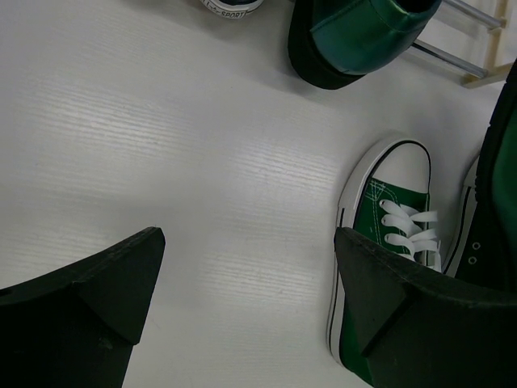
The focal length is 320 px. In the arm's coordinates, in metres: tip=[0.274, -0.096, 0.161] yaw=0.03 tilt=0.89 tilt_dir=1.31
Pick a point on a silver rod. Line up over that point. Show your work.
Silver rod: pixel (467, 69)
Where the gripper would land: (200, 208)
Offset right in the image ~ 0.297 m
Offset up in the image ~ 0.149 m
Image right, in the arm's axes = (cos(yaw), sin(yaw)) = (cos(0.03), sin(0.03)) = (1.000, 0.030)
Image up, in the arm's axes = (-sin(yaw), cos(yaw)) = (-0.030, 1.000)
Move = offset right * image right + offset up * image up = 0.297 * (1.000, 0.030) + 0.149 * (-0.030, 1.000) = (0.293, 0.158) m
Goal = tip + move = (0.274, -0.096) + (0.293, 0.158) = (0.567, 0.062) m
Length of the move = sqrt(0.293**2 + 0.158**2) = 0.333 m
Lined up to begin with (within 0.02 m)? 0.333 >= 0.02, so no
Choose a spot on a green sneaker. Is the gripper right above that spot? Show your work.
Green sneaker: pixel (384, 197)
Where the gripper would land: (200, 208)
Offset right in the image ~ 0.176 m
Offset up in the image ~ 0.008 m
Image right, in the arm's axes = (cos(yaw), sin(yaw)) = (cos(0.03), sin(0.03)) = (1.000, 0.030)
Image up, in the arm's axes = (-sin(yaw), cos(yaw)) = (-0.030, 1.000)
Move = offset right * image right + offset up * image up = 0.176 * (1.000, 0.030) + 0.008 * (-0.030, 1.000) = (0.176, 0.013) m
Goal = tip + move = (0.274, -0.096) + (0.176, 0.013) = (0.450, -0.083) m
Length of the move = sqrt(0.176**2 + 0.013**2) = 0.176 m
Lined up (within 0.02 m)? 0.176 >= 0.02, so no
